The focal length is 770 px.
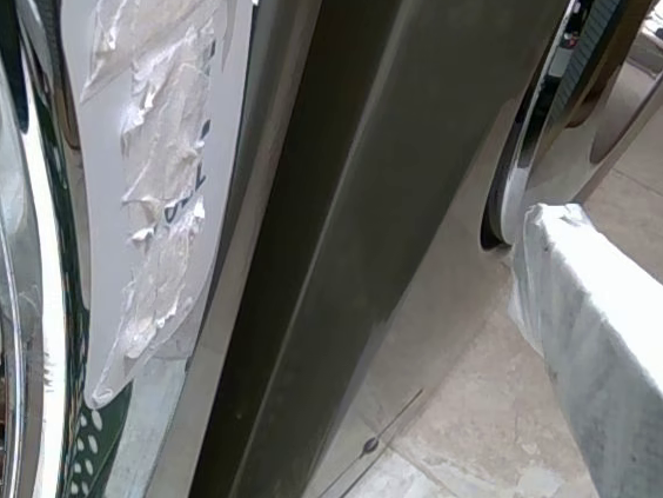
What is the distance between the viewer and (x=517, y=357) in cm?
96.3

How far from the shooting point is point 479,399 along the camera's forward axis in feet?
2.951

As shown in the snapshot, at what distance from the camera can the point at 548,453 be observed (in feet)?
2.834

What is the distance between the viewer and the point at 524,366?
3.133ft

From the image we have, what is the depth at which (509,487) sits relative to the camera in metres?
0.820
